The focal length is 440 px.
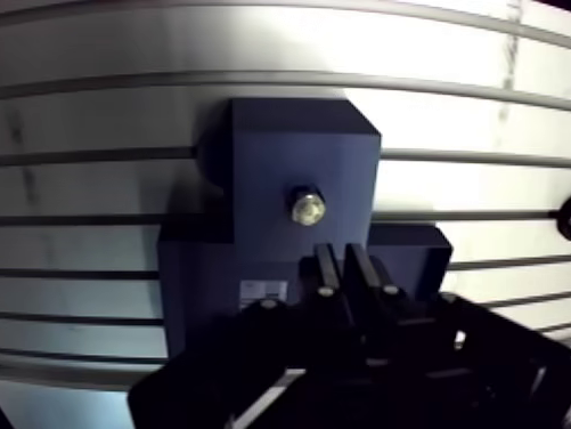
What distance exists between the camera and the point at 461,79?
273 mm

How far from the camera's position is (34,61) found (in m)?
0.234

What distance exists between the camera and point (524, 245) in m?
0.355

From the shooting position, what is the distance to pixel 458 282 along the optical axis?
364mm

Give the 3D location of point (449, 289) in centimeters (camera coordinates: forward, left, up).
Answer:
(36.6, -14.6, -6.6)

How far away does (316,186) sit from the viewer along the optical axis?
8.81 inches

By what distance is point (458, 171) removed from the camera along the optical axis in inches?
12.17

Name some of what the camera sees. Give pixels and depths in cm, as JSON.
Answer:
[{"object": "dark block", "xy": [283, 150], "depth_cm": 21.3}, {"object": "bolt", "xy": [309, 208], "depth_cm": 22.1}]

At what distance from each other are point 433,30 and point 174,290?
248 mm

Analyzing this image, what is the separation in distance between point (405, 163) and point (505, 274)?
165 millimetres

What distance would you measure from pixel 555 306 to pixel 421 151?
267 mm

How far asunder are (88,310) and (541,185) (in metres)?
0.397

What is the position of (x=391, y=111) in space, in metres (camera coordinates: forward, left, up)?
(0.281, -0.071, 0.069)

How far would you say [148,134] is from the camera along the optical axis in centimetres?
27.0

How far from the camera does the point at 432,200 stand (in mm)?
319

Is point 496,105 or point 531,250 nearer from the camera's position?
point 496,105

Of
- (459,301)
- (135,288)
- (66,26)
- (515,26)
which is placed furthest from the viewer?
(135,288)

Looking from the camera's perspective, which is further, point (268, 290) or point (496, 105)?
point (268, 290)
